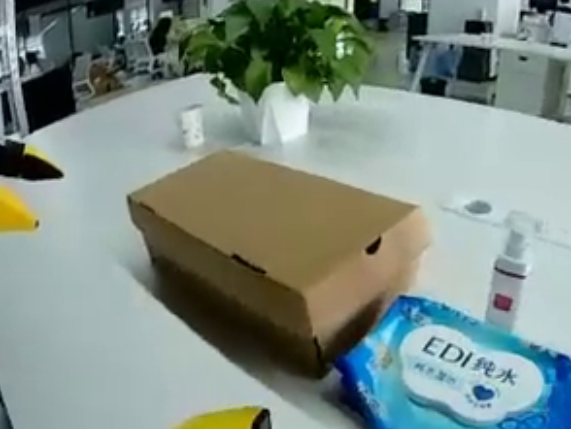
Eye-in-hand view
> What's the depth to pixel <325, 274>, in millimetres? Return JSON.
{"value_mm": 284}
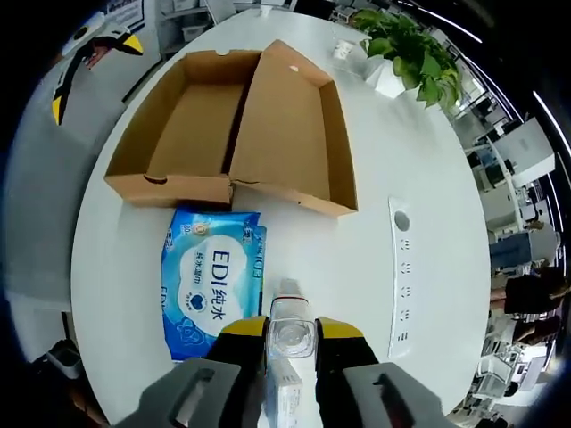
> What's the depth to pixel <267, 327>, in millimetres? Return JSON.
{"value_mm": 94}
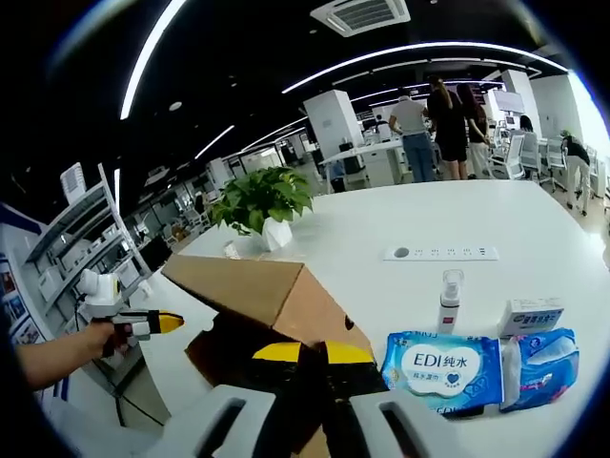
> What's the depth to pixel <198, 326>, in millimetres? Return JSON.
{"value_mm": 477}
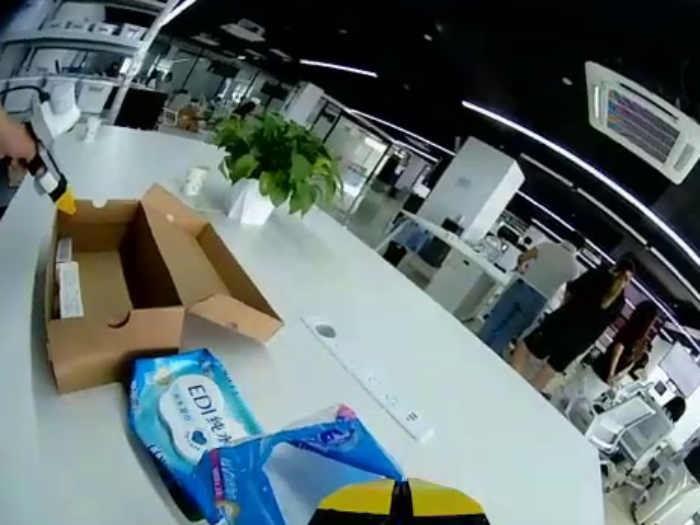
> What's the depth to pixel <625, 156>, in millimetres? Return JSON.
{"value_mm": 2477}
